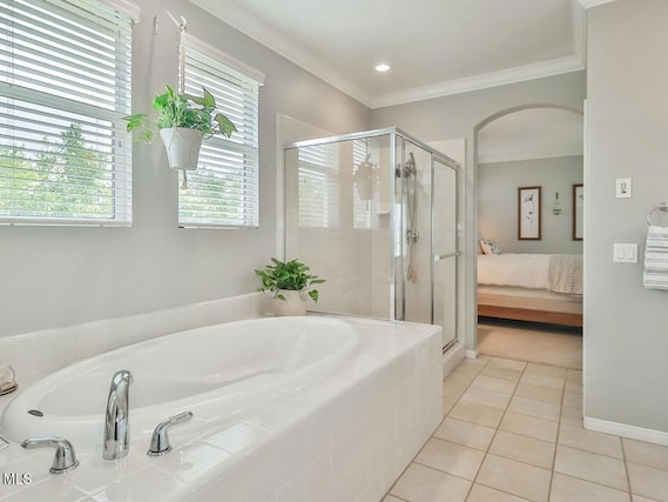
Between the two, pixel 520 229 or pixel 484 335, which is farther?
pixel 520 229

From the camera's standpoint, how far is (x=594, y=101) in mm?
2361

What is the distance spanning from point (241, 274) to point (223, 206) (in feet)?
1.48

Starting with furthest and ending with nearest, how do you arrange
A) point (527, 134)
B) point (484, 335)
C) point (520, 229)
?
1. point (520, 229)
2. point (527, 134)
3. point (484, 335)

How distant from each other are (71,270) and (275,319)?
109cm

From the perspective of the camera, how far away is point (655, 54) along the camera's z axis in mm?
2214

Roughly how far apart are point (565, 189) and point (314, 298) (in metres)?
5.76

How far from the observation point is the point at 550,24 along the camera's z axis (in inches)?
107

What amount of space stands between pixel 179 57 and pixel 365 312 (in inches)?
79.4

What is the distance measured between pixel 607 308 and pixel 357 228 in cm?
168

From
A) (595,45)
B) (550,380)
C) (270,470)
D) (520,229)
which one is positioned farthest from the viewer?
(520,229)

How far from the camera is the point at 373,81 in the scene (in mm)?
3652

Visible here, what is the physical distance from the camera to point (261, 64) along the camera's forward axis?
2748 millimetres

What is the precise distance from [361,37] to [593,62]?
1.43 m

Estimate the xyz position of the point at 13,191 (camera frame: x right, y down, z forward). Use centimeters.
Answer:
(-126, -24, 157)

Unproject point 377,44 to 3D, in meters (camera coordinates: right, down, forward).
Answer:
(0.31, -1.48, 2.93)

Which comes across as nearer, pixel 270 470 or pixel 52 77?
pixel 270 470

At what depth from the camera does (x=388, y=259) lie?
288cm

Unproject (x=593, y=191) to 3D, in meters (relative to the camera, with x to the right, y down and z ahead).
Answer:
(1.48, -0.34, 2.37)

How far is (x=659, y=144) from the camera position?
2208 mm

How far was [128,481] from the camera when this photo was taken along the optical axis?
2.92 ft

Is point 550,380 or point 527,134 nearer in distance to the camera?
point 550,380

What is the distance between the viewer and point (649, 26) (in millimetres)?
2231
